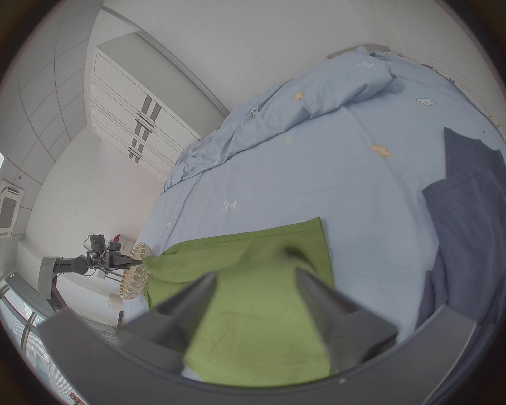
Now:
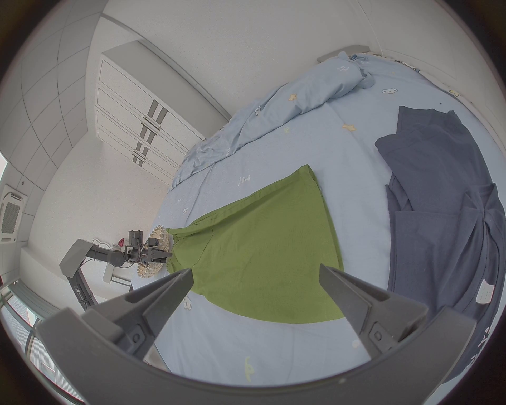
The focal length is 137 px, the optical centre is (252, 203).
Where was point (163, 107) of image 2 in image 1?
[156, 104]
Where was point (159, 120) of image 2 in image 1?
[153, 117]
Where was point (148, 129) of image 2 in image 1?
[142, 125]
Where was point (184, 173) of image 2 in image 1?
[175, 177]
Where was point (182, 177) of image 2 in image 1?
[173, 181]
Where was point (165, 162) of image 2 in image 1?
[161, 160]
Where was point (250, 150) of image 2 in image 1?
[241, 162]
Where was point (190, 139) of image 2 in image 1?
[185, 137]
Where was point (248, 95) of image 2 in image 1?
[250, 92]
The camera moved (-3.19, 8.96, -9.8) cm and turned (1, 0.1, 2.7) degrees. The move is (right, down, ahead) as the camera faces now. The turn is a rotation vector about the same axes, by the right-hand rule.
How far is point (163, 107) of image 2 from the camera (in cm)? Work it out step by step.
In image 1: (156, 104)
Lens distortion: too large to triangulate
Depth ≈ 98.7 cm
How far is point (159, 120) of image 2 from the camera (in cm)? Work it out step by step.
In image 1: (153, 117)
Lens distortion: too large to triangulate
Depth ≈ 112.0 cm
